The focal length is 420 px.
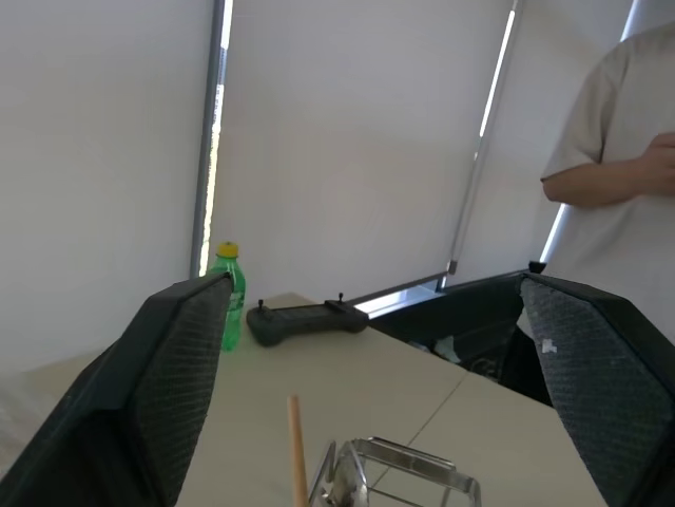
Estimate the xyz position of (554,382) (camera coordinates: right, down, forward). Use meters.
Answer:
(0.046, 0.027, 0.088)

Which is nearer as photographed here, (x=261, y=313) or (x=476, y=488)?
(x=476, y=488)

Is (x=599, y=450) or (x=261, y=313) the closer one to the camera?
(x=599, y=450)

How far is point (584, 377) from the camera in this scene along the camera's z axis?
0.08 meters

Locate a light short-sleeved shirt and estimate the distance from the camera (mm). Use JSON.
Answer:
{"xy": [640, 106], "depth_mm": 826}

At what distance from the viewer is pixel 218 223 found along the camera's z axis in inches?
38.16

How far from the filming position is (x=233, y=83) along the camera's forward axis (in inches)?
34.00

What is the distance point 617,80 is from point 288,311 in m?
0.82

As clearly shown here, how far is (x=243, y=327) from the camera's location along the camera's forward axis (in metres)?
0.71

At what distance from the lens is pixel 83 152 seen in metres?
0.67

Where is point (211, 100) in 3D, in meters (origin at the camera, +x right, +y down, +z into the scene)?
(-0.250, -0.309, 0.826)

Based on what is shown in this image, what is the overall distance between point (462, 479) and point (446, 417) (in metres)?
0.34

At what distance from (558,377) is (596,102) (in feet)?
3.25

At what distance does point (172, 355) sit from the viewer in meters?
0.07

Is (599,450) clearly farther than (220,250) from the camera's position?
No

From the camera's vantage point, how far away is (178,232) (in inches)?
34.60

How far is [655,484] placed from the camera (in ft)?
0.21

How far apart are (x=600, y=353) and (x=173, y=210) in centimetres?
87.3
